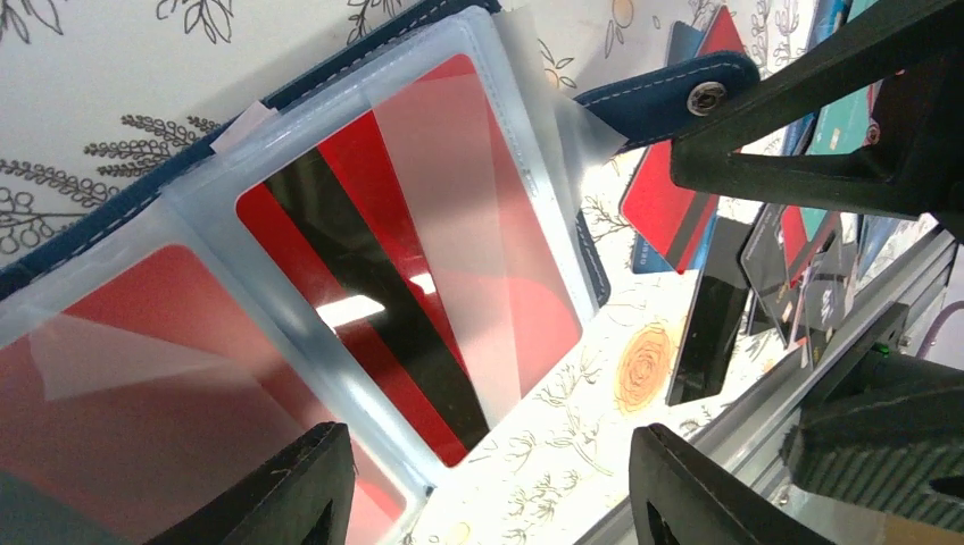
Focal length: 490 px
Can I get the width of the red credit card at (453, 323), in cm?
5.4 cm.

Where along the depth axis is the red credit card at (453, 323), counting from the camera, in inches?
4.5 in.

